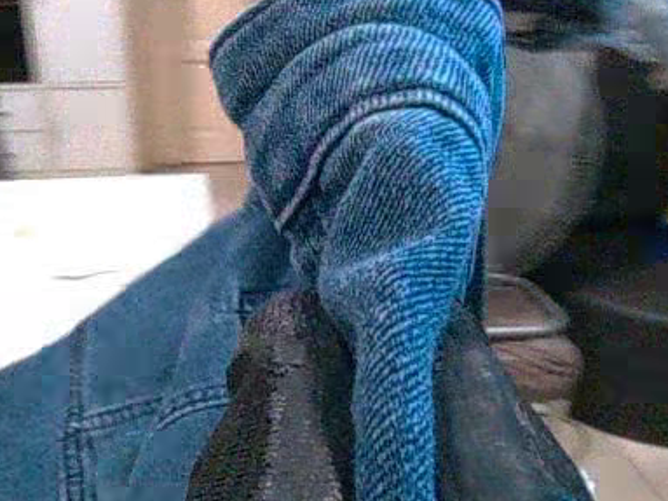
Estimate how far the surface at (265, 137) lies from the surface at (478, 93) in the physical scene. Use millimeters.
31
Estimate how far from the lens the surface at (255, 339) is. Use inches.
3.0
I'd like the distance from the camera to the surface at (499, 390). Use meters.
0.069
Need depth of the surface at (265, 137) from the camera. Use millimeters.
104
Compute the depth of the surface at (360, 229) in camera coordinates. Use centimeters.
7.5
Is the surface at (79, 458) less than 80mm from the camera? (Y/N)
N
